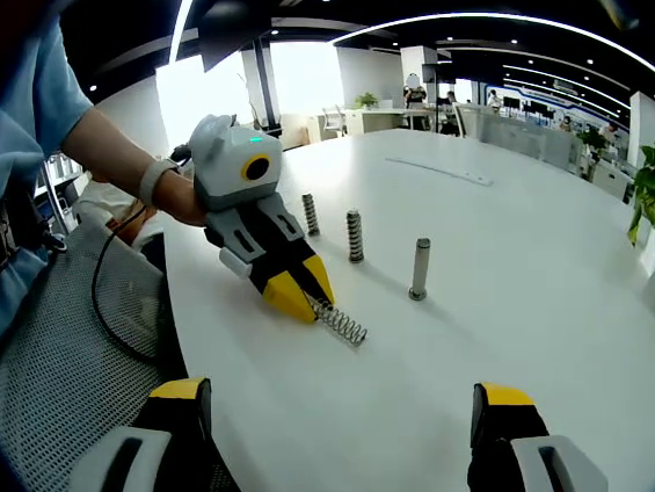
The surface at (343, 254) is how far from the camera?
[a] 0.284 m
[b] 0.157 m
a
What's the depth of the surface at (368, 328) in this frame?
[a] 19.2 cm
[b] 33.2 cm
a
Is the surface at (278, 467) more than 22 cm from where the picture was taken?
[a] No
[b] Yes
a
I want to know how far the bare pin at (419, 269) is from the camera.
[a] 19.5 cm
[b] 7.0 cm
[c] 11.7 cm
a
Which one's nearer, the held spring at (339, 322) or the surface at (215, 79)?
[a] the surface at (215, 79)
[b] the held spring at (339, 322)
b
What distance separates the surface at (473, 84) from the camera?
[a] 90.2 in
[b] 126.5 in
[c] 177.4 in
b
